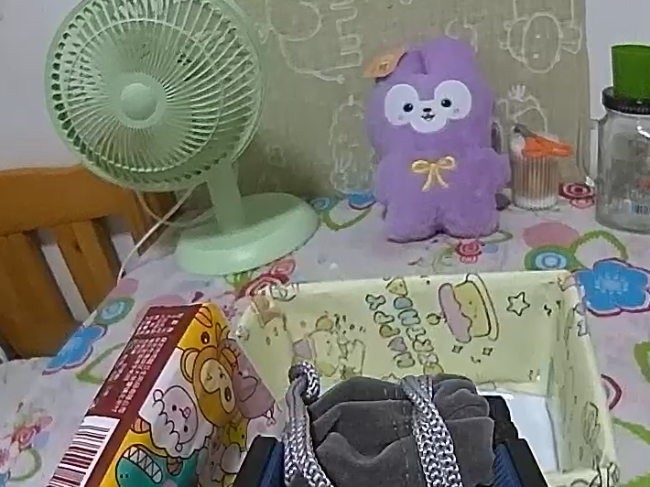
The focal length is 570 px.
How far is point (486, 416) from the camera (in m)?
0.12
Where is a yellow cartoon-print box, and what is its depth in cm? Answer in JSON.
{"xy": [513, 330], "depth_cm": 33.8}
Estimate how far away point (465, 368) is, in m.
0.36
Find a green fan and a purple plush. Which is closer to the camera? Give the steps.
Green fan: at (152, 62), depth ~ 41.8 cm
Purple plush: at (431, 112), depth ~ 54.5 cm
Compare the depths: 41.8 < 54.5
Answer: green fan
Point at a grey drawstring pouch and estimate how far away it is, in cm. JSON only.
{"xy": [385, 467], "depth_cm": 11.4}
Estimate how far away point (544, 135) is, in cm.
63.2
